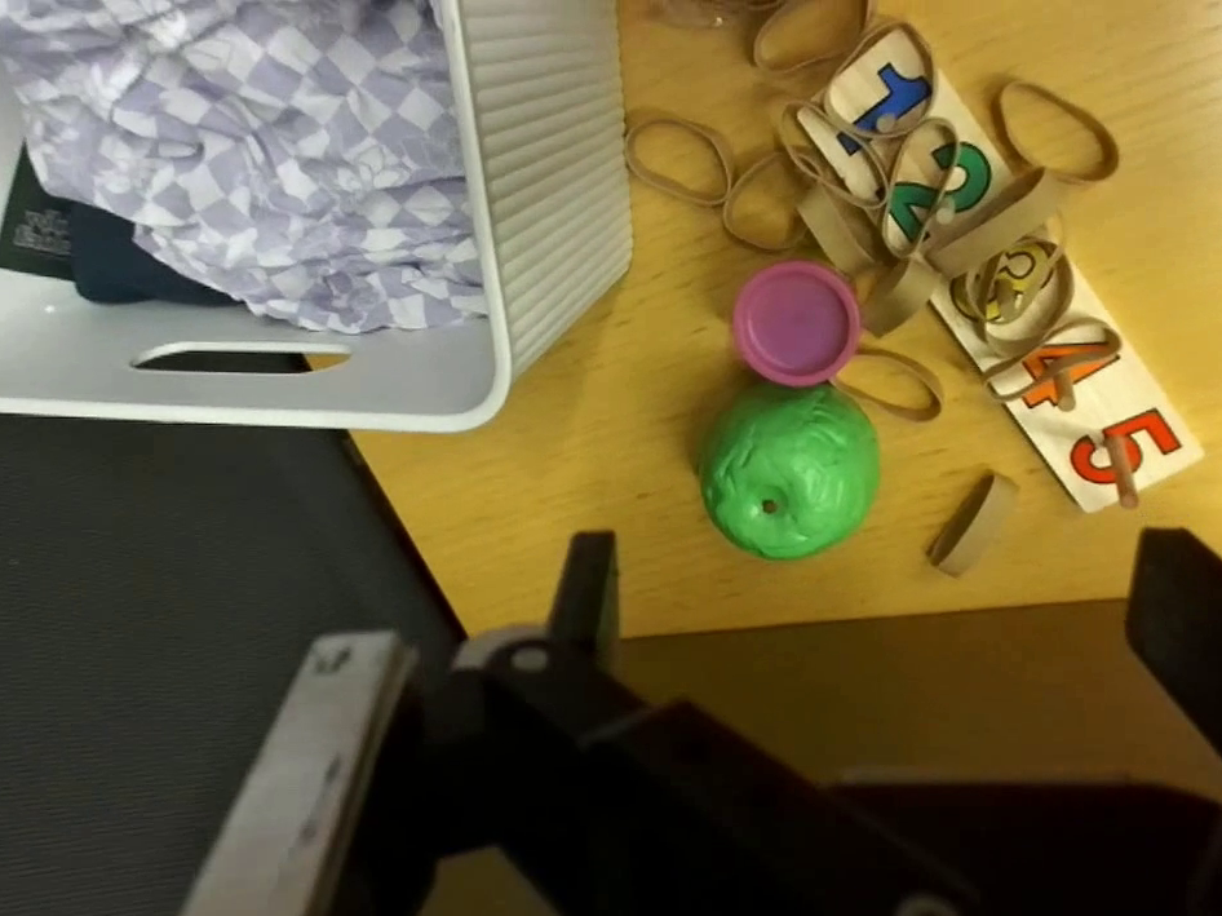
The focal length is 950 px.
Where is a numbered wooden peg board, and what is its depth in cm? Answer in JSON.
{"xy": [1097, 416], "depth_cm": 40.9}
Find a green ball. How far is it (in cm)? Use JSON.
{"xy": [789, 472], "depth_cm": 38.8}
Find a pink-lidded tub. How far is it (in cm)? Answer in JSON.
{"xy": [797, 323], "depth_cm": 37.8}
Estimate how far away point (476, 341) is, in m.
0.38
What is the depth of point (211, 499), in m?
0.49
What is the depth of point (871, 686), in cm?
43.8
